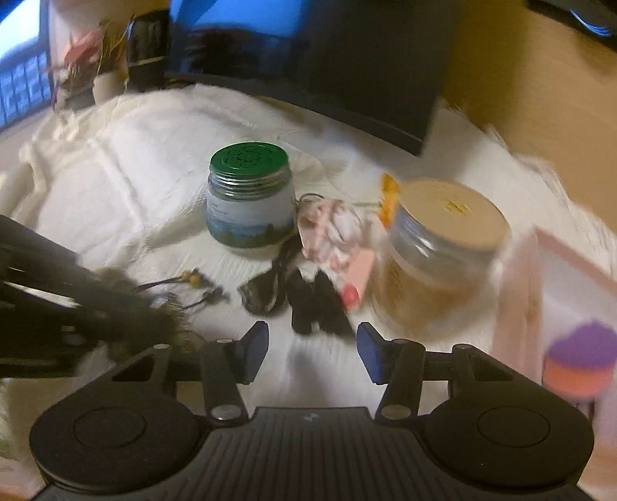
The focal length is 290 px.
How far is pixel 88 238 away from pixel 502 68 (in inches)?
20.88

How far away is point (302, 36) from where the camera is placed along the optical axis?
0.268 metres

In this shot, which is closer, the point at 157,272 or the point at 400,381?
the point at 400,381

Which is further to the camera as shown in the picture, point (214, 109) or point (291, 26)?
point (214, 109)

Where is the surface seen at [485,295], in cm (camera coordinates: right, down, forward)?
(16.5, 3.2, 23.8)

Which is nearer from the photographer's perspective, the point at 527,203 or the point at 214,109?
the point at 527,203

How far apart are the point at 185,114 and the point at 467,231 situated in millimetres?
447

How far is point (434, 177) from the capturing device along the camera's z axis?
0.983 ft

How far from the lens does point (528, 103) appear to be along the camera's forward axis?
230 mm

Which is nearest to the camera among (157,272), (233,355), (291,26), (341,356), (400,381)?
(400,381)

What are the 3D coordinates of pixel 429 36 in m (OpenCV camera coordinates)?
(0.102, -0.199, 0.178)

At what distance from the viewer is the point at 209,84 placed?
46.0 centimetres

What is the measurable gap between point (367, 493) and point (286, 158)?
0.759 ft

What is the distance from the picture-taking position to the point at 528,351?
0.449ft

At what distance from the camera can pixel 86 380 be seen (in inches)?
6.01

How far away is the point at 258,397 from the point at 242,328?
5.5 cm

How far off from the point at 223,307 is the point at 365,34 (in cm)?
29.2

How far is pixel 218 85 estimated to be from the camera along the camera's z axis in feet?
1.460

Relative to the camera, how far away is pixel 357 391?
0.177 metres

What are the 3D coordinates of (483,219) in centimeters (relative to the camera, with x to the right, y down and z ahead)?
(10.3, -2.6, 15.1)

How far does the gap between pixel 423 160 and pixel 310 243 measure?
0.179 meters

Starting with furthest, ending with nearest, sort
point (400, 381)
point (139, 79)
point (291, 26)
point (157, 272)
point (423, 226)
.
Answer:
1. point (139, 79)
2. point (291, 26)
3. point (157, 272)
4. point (423, 226)
5. point (400, 381)

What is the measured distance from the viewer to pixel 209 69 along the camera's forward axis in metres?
0.436
